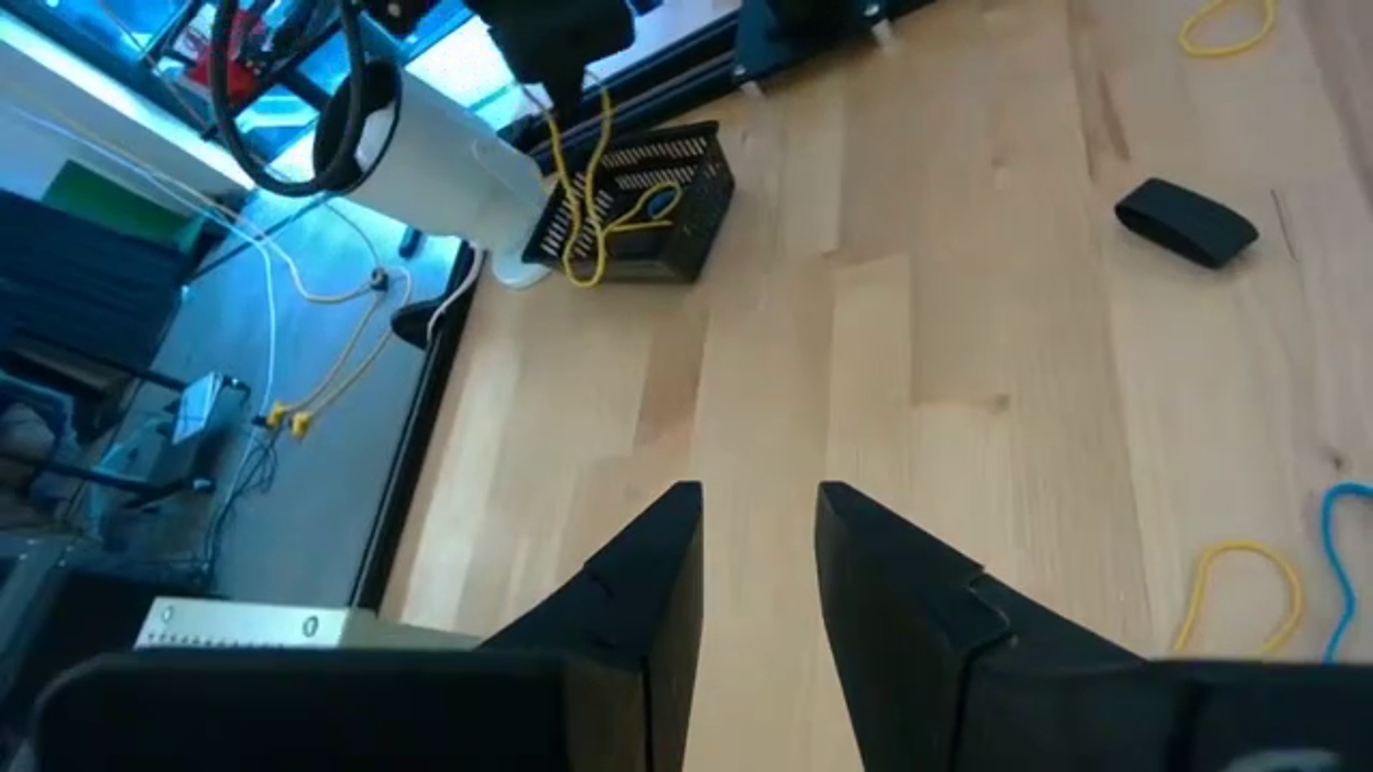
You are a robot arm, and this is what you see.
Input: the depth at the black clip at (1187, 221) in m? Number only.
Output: 0.30
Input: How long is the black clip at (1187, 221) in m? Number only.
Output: 0.05
